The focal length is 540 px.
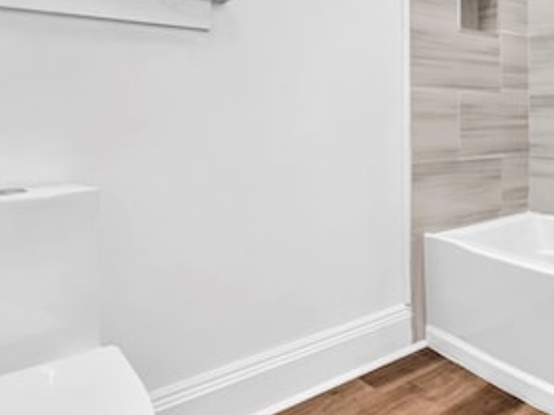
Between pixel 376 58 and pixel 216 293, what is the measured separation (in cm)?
106

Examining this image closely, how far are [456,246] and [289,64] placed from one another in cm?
100

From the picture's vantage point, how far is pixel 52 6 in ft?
4.85

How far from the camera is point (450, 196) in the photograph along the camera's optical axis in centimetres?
236

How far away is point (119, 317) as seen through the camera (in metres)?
1.72

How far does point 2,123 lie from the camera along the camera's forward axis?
4.93 ft

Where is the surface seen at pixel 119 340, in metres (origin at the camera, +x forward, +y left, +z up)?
(1.73, 0.42, -0.36)

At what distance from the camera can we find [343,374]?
2154mm

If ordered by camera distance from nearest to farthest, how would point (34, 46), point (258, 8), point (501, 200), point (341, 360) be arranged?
point (34, 46) < point (258, 8) < point (341, 360) < point (501, 200)

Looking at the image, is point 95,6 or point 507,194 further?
point 507,194

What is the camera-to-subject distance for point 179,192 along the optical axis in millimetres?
1753

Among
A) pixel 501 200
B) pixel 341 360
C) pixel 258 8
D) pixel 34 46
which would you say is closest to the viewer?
pixel 34 46

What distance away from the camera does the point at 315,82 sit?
76.8 inches

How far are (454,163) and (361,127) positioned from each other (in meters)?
0.55

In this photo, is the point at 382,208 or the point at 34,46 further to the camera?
the point at 382,208

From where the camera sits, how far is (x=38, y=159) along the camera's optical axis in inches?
61.2

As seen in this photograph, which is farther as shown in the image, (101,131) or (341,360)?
(341,360)

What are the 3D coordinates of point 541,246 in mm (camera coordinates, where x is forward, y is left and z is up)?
(2542, -1324, -199)

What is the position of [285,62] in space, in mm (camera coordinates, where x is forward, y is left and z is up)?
(1873, -39, 515)

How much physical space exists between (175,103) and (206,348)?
2.56ft

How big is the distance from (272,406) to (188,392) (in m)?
0.32

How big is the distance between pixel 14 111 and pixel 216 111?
53 centimetres

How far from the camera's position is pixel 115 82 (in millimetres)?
1608
